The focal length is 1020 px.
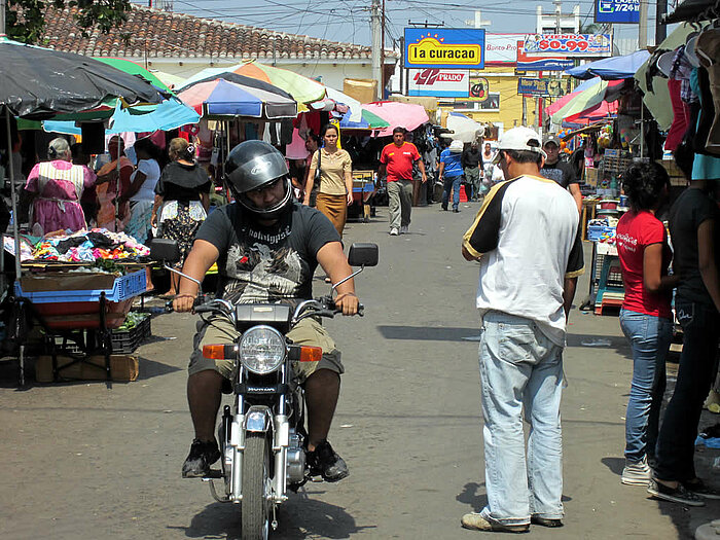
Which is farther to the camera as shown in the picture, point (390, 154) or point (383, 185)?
point (383, 185)

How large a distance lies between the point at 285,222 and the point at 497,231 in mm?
1056

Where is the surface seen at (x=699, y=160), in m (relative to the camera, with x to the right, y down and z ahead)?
(1.88, -0.60, 5.62)

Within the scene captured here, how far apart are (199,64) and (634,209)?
33785 mm

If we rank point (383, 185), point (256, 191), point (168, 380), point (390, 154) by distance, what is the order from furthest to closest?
point (383, 185) > point (390, 154) > point (168, 380) > point (256, 191)

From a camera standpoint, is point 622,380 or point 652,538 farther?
point 622,380

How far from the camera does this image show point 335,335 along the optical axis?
1029cm

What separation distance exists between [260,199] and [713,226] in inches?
93.8

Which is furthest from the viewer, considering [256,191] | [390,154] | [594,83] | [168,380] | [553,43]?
[553,43]

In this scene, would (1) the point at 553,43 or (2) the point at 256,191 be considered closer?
(2) the point at 256,191

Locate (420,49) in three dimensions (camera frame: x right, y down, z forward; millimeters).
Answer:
(3101, -11344, 52469)

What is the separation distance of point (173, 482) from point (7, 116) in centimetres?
424

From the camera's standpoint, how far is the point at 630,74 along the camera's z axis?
11484 millimetres

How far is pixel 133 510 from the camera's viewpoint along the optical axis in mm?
5285

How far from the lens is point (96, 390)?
806 centimetres

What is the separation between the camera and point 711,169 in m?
5.54

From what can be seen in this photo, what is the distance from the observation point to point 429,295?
13.0 meters

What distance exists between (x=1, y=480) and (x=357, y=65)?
118ft

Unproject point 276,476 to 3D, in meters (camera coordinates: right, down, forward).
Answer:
(-0.36, 0.89, 4.36)

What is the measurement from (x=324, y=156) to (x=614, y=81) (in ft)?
13.6

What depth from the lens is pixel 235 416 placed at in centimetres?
440

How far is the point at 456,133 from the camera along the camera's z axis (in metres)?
38.6

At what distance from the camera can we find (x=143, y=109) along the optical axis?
40.1ft
